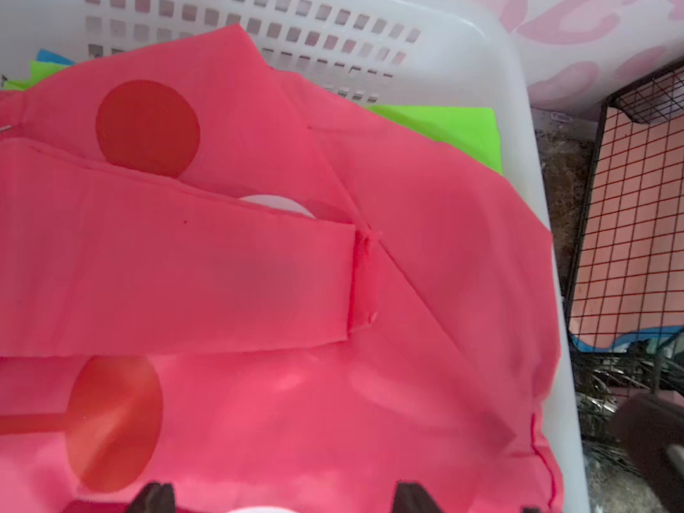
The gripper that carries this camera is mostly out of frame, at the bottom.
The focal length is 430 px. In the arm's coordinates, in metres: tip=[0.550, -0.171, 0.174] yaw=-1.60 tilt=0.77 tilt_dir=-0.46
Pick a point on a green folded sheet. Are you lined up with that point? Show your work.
Green folded sheet: at (446, 133)
Spot straight below the gripper: (224, 456)
Error right in the image ≈ 0.104 m
Error up in the image ≈ 0.130 m
Image right, in the arm's axes = (cos(yaw), sin(yaw)) = (cos(-1.60), sin(-1.60)) = (-0.029, -1.000)
Image up, in the arm's axes = (-sin(yaw), cos(yaw)) = (1.000, -0.029)
Move = error right × image right + error up × image up = 0.104 × (-0.029, -1.000) + 0.130 × (1.000, -0.029) = (0.127, -0.108) m
Target = tip + move = (0.550, -0.171) + (0.127, -0.108) = (0.677, -0.279) m
Length of the move = √(0.127² + (-0.108)²) = 0.167 m
Lined up (within 0.02 m)? 0.167 ≥ 0.02, so no
